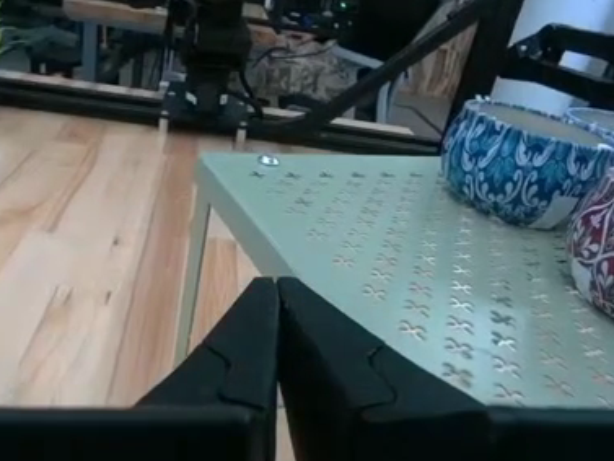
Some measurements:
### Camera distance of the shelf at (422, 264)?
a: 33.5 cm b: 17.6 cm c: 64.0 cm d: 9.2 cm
b

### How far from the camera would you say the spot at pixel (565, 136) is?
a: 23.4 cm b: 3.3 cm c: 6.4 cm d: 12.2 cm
a

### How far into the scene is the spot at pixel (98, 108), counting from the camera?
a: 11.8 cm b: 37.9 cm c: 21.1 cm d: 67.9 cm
d

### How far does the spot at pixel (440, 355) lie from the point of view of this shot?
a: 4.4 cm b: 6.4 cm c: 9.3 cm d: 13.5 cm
d

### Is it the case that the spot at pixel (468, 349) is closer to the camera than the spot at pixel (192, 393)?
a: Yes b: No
b

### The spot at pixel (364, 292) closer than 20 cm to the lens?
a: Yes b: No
a

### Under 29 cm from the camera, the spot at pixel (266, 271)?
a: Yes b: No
a

